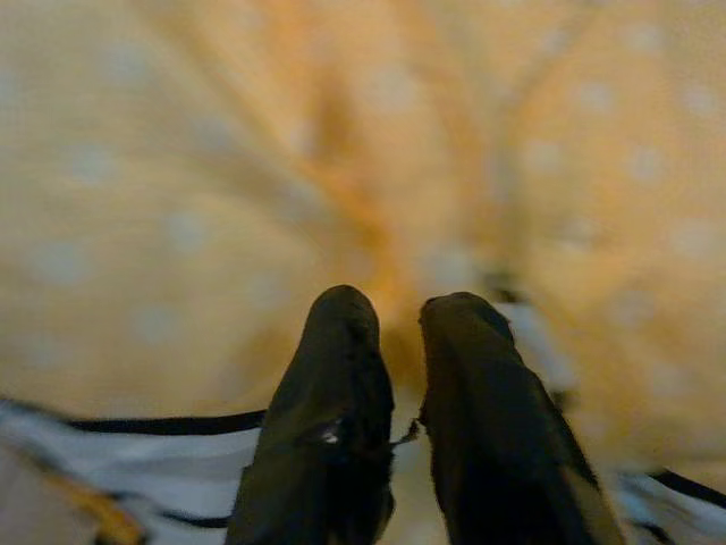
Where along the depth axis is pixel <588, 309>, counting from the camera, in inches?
5.0 in
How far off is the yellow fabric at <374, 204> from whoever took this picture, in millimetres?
116 mm
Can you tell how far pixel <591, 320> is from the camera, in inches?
5.1 in
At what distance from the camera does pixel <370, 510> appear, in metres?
0.071 m
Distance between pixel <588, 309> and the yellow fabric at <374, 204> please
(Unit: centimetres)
6.7 cm
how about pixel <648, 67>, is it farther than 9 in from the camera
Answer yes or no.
no
